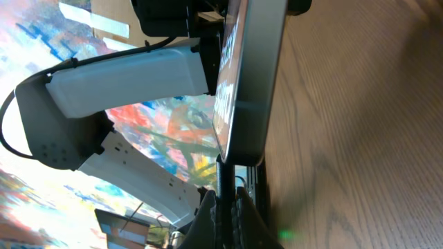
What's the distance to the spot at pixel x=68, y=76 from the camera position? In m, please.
0.26 m
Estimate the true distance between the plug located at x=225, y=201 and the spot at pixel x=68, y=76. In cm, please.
26 cm
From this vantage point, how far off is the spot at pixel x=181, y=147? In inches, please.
47 in
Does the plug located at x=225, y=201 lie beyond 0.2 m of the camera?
no
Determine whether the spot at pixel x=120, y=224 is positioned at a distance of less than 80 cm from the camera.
no
